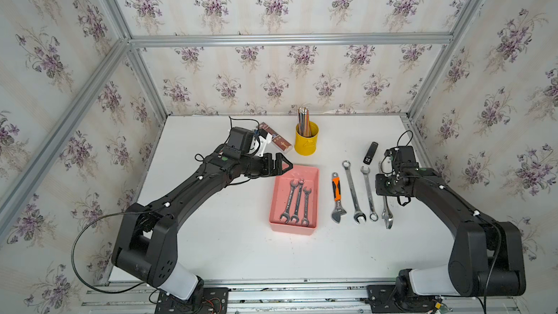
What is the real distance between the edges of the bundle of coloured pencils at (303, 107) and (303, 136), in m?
0.117
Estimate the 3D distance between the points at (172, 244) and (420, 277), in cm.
56.6
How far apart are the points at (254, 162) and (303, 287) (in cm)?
40.9
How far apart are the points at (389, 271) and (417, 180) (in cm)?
37.4
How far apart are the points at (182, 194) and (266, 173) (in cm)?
27.9
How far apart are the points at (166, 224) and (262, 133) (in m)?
0.418
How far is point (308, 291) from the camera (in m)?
0.770
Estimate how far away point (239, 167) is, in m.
0.655
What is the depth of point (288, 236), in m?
0.872
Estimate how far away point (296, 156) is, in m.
1.087
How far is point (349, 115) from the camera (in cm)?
126.7
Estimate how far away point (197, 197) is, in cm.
65.3
